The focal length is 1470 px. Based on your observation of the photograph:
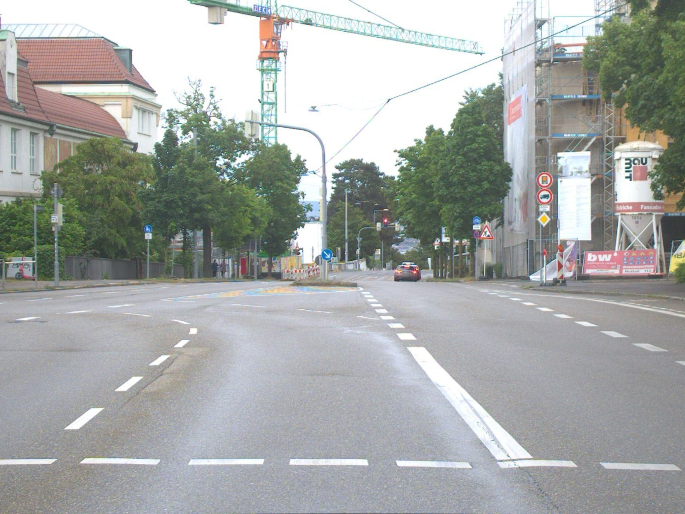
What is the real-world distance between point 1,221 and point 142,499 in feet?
190

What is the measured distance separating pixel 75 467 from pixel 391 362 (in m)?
9.25

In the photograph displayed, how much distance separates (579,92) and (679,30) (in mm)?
32685

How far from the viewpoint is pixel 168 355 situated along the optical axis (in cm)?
1901

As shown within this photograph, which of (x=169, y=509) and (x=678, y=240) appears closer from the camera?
(x=169, y=509)

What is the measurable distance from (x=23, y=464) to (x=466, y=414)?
4.16m

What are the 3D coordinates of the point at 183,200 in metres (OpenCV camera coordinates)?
(-8.43, -2.96, 77.67)

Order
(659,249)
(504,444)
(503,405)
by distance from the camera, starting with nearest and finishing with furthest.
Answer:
(504,444) → (503,405) → (659,249)

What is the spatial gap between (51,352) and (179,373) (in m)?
3.95

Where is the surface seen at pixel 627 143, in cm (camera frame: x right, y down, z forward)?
(1479, -586, 7610)

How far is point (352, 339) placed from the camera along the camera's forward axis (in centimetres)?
2237

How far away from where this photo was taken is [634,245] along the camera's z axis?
72.6 meters

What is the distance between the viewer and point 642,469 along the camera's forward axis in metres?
9.94

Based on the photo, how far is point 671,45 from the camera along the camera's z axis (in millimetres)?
46221

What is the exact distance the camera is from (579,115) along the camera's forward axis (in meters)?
77.1

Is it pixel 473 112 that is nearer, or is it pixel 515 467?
pixel 515 467

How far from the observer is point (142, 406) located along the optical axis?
43.5ft

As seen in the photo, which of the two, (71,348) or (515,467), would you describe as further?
(71,348)

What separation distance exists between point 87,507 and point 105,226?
71673 millimetres

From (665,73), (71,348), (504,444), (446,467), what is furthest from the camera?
(665,73)

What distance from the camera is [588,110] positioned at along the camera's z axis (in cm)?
7667

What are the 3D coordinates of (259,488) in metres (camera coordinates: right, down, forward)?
(-0.50, 1.39, 8.91)

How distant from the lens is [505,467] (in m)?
9.85
